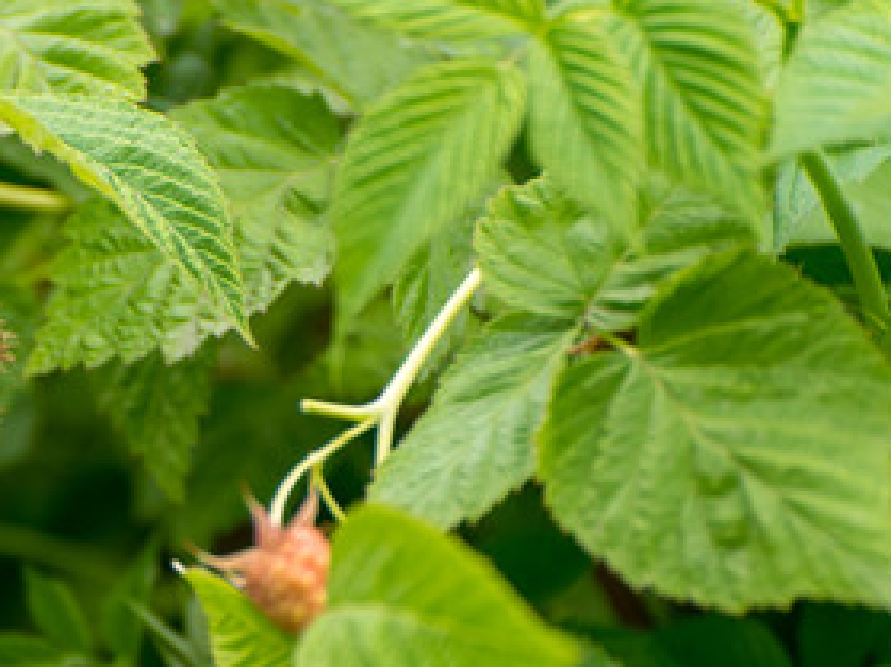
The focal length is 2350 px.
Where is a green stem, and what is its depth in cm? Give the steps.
Location: (381, 403)
Endpoints: (273, 518), (480, 272)
Size in the image = √((480 - 273)² + (518 - 272)²) = 322 px
True size ≈ 4.3 cm
Distance from the camera = focal length · true size / size in the image = 2350 · 4.3 / 322 = 31.4 cm
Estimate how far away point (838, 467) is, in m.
0.284
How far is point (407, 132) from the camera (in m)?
0.285
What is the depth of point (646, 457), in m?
0.292
